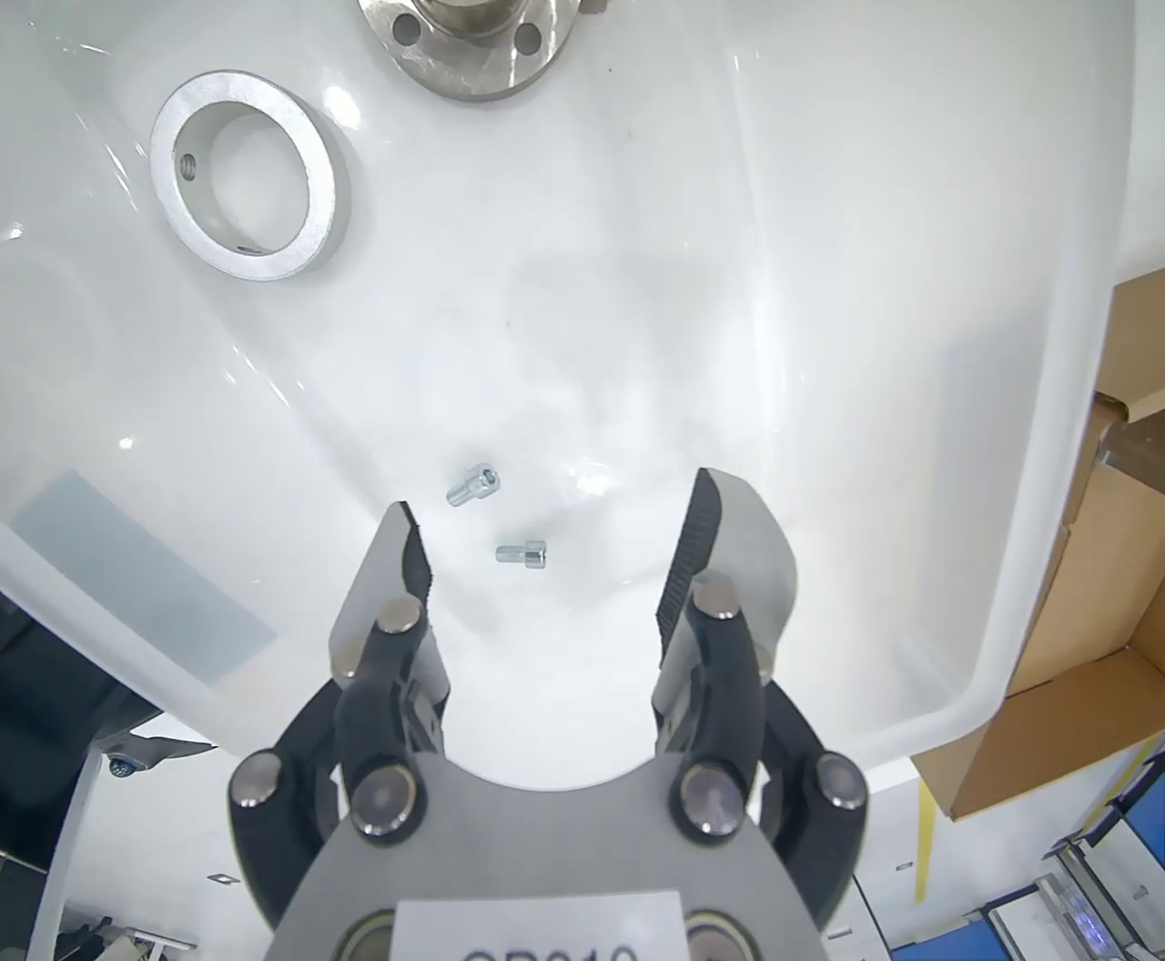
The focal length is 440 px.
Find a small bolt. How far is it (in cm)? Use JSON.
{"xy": [531, 551], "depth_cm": 20.2}
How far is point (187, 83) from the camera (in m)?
0.10
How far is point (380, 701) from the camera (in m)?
0.07
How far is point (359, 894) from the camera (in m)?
0.05
